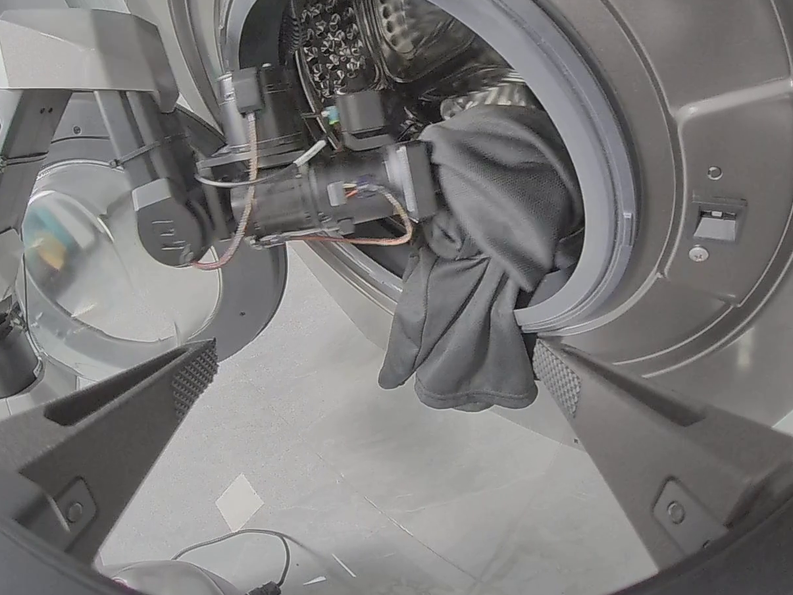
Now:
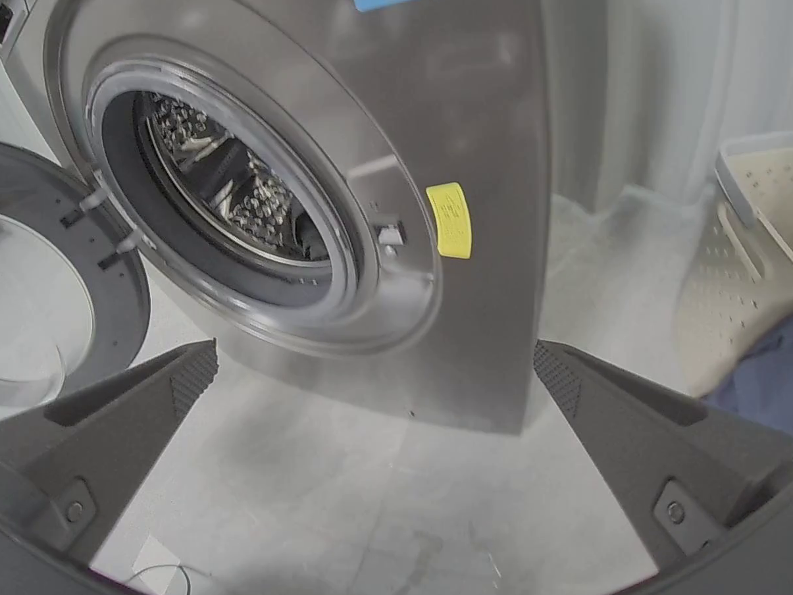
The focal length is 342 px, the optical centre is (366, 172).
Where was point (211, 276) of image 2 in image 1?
[365, 252]
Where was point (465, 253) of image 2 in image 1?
out of view
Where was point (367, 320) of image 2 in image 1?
[589, 340]
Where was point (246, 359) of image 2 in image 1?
[383, 342]
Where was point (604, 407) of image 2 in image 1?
on the gripper
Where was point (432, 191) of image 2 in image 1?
out of view
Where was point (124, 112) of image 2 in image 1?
[269, 39]
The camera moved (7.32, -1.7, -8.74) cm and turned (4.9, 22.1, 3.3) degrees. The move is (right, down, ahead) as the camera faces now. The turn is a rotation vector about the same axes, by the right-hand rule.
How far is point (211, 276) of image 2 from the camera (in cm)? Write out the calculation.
Match in image 1: (365, 252)
Lens distortion: too large to triangulate
Depth ≈ 41.0 cm
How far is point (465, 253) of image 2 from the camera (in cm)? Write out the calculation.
Match in image 1: out of view, so can't triangulate
Depth ≈ 19.8 cm
